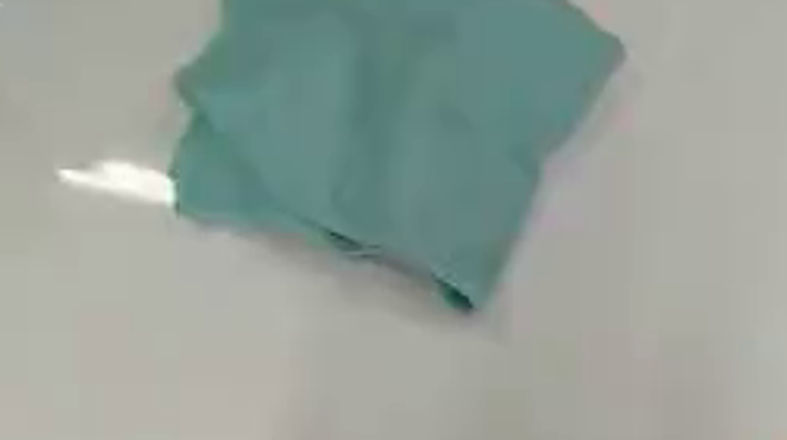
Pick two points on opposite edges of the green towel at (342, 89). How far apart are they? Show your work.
True size ~ 18.8 cm
Endpoints: (215, 36), (540, 172)
Apparent size = sqrt((540 - 215)**2 + (172 - 36)**2) = 352 px
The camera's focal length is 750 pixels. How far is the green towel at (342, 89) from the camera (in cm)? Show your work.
Depth = focal length * true size / apparent size = 750 * 18.8 / 352 = 40.1 cm
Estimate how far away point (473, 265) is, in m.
0.367
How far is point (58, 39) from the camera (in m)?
0.422
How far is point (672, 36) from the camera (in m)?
0.429
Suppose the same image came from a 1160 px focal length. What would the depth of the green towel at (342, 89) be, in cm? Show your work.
Depth = focal length * true size / apparent size = 1160 * 18.8 / 352 = 62.0 cm
